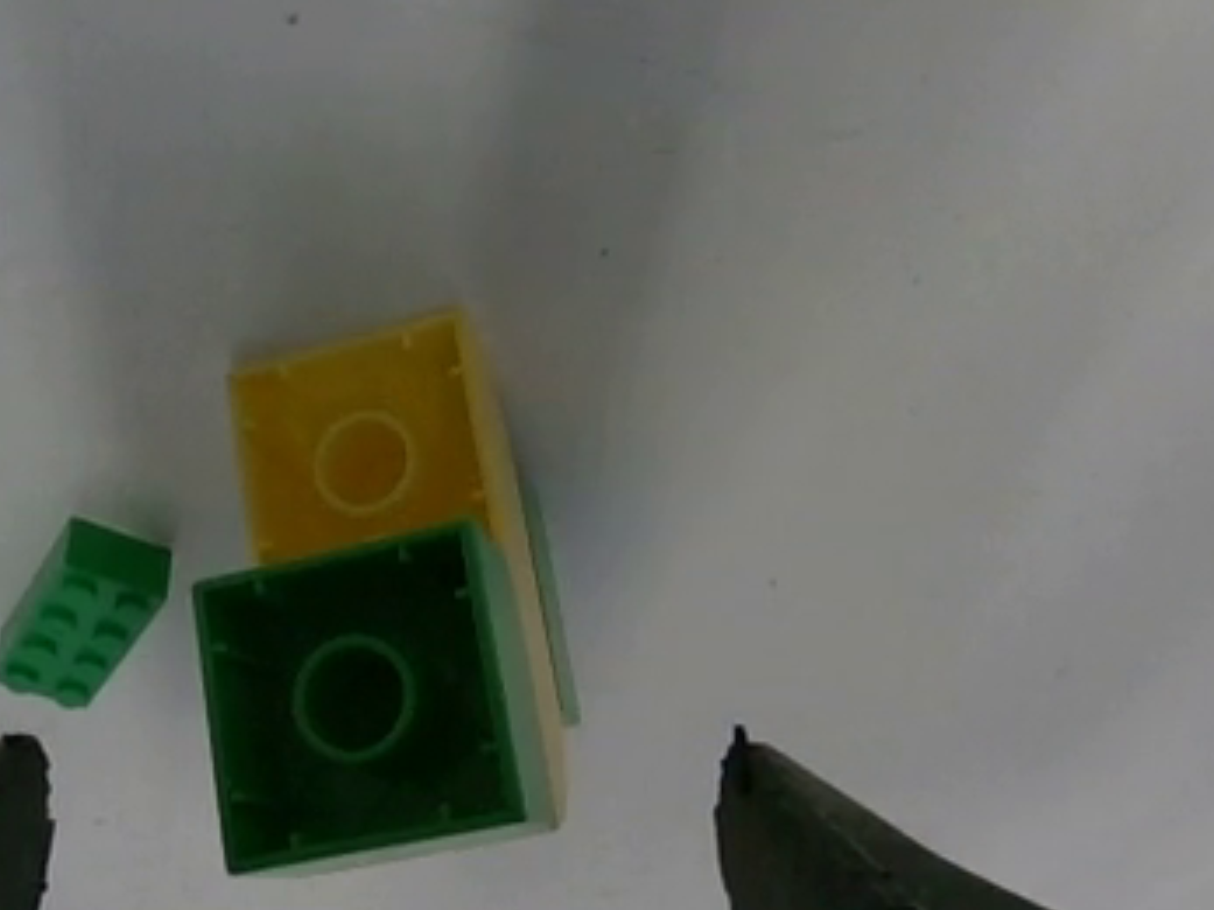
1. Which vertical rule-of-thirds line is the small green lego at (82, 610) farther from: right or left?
right
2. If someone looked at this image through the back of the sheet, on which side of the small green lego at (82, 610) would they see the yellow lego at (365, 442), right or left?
left
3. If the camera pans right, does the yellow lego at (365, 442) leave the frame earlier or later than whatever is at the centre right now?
earlier
